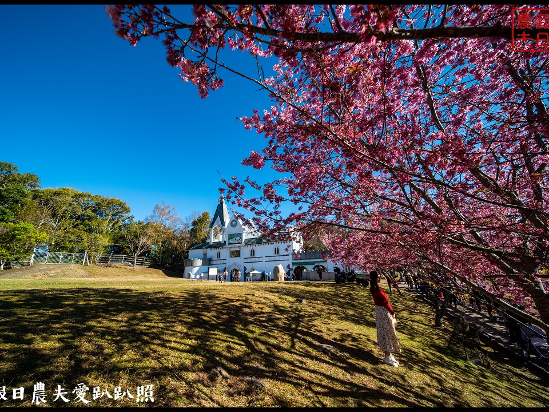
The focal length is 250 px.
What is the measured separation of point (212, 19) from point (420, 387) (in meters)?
6.96

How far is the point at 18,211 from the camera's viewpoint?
28.0m

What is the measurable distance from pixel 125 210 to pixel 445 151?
45797 mm

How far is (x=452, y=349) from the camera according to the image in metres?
7.92

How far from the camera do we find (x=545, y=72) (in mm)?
3934

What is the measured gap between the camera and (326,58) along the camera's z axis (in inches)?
128

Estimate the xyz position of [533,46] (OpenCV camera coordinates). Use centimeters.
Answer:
(361, -222, 350)

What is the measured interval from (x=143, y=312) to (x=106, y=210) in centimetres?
4021

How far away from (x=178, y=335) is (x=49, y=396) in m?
2.22

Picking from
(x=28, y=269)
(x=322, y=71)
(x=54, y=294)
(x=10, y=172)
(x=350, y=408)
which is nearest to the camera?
(x=322, y=71)

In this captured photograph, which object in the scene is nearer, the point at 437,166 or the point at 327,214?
the point at 437,166

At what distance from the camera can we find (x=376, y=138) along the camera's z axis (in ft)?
13.9

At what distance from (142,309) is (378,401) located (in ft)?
18.3

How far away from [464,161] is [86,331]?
6917 mm

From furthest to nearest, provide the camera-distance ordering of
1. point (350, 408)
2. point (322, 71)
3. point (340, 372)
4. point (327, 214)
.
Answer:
point (327, 214), point (340, 372), point (350, 408), point (322, 71)

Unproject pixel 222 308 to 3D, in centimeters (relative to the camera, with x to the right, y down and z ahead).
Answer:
(-152, 297, 713)

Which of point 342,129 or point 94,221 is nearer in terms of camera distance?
point 342,129

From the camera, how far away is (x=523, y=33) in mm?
2540

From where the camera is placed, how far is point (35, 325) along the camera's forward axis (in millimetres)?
4558

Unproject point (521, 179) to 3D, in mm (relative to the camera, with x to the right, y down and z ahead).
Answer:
(4993, -539, 5068)

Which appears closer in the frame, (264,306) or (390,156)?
(390,156)

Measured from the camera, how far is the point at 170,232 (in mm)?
41534

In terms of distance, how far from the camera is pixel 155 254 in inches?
1597
